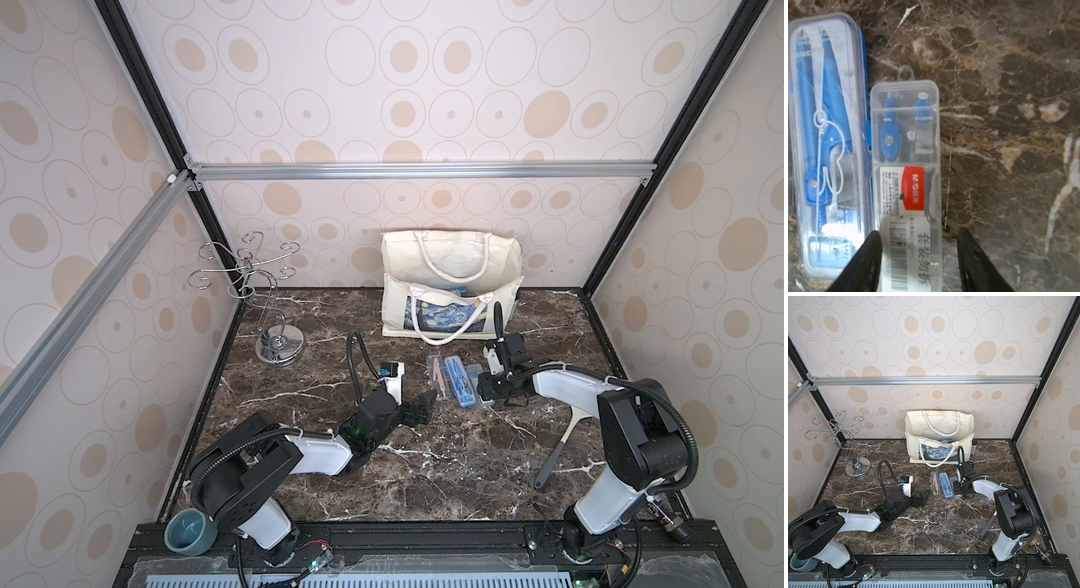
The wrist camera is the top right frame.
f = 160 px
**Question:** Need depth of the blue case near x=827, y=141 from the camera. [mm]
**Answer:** 97 mm

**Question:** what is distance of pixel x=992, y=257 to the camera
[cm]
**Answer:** 11.3 cm

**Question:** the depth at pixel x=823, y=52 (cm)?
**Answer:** 9.5 cm

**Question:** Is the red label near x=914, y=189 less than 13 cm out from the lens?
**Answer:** Yes

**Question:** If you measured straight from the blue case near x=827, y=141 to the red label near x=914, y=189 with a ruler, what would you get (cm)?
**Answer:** 6.1 cm

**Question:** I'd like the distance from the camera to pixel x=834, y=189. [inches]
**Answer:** 3.9 in

